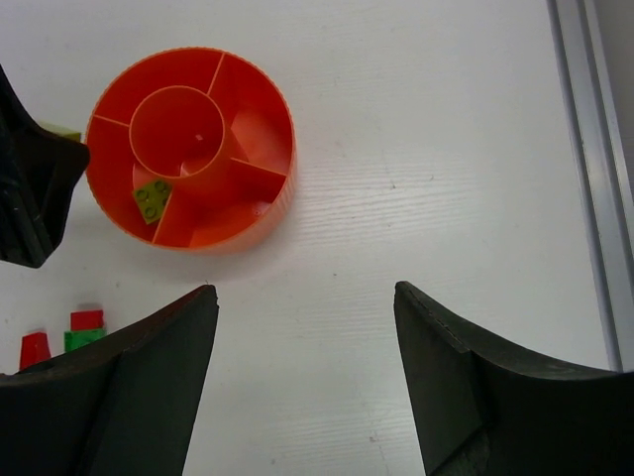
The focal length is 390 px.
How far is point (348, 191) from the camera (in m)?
0.366
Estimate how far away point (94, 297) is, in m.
0.353
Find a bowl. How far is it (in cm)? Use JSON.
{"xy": [279, 194], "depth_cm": 26.7}
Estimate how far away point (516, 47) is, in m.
0.386
